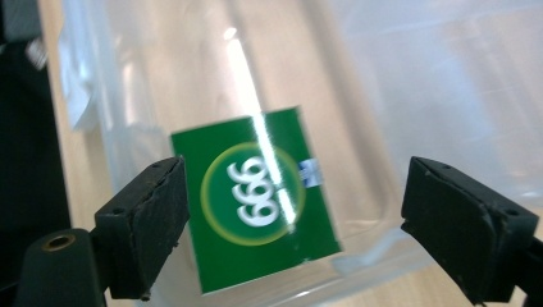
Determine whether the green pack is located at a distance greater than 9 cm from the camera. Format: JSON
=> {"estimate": true}
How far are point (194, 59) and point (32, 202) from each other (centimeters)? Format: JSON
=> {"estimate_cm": 17.8}
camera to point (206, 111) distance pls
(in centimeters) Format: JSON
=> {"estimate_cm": 24.5}
